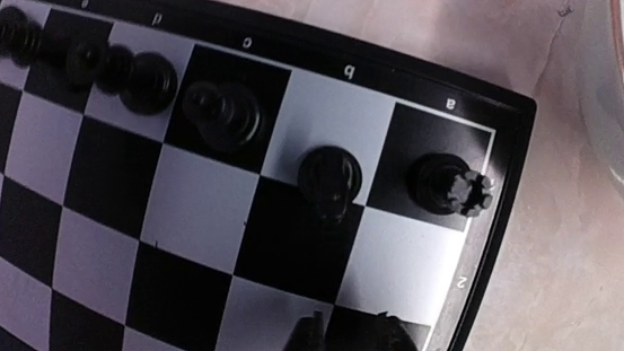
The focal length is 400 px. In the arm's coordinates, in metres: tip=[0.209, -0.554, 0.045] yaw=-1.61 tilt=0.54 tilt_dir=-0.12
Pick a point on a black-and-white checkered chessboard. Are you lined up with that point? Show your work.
Black-and-white checkered chessboard: pixel (154, 270)
Where the gripper would land: (346, 309)
Error right in the image ≈ -0.060 m
Error up in the image ≈ 0.012 m
Image right, in the arm's axes = (cos(yaw), sin(yaw)) = (cos(-1.61), sin(-1.61)) = (-0.039, -0.999)
Image up, in the arm's axes = (-sin(yaw), cos(yaw)) = (0.999, -0.039)
Move = error right * image right + error up * image up = -0.060 * (-0.039, -0.999) + 0.012 * (0.999, -0.039) = (0.014, 0.059) m
New position = tip + move = (0.209, -0.554) + (0.014, 0.059) = (0.223, -0.495) m
Length of the move = sqrt(0.014^2 + 0.059^2) = 0.061 m
Lined up (within 0.02 m)? 0.061 >= 0.02, so no
